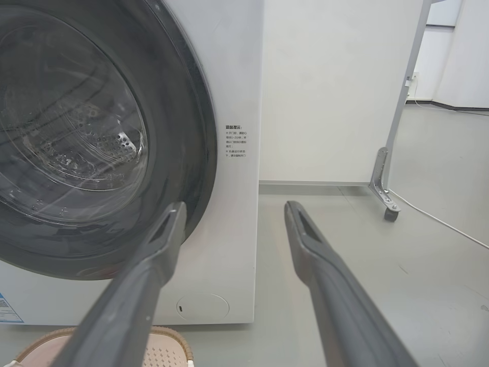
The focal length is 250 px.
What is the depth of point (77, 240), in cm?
41.2
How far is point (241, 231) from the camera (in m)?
0.44
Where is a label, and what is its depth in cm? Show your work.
Pixel: (235, 134)
Opposite edges: (236, 125), (236, 157)
Size in the image = 157 - 125 = 32 px
Actual size: about 4.5 cm
Depth = focal length * actual size / size in the image = 250 * 4.5 / 32 = 35.2 cm
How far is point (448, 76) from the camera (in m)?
3.03
